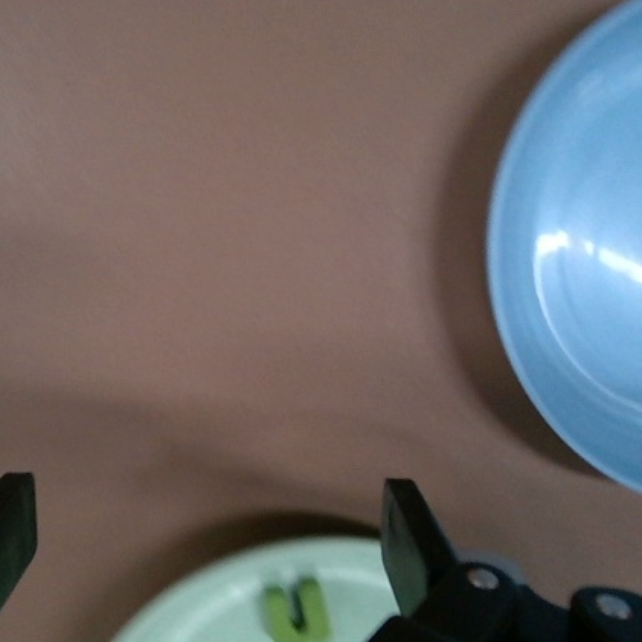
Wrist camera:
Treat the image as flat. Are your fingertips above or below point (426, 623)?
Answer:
above
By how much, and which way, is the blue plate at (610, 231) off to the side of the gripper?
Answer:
right by 15.5 centimetres
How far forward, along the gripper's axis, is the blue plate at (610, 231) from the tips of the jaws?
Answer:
7.7 centimetres
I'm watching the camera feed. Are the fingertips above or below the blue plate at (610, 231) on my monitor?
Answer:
below
